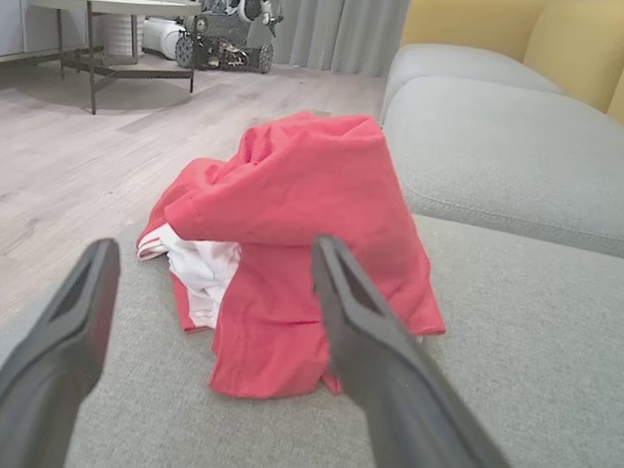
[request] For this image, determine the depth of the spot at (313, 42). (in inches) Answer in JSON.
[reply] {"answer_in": 146.8}
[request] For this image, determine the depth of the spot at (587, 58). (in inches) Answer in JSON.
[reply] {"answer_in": 70.3}
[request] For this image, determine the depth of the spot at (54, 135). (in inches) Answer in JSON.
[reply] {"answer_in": 64.1}
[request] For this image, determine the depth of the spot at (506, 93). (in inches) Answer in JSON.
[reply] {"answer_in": 56.5}
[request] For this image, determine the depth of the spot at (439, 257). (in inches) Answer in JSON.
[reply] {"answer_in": 18.0}
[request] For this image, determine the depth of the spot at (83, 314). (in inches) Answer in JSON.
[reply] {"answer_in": 3.0}
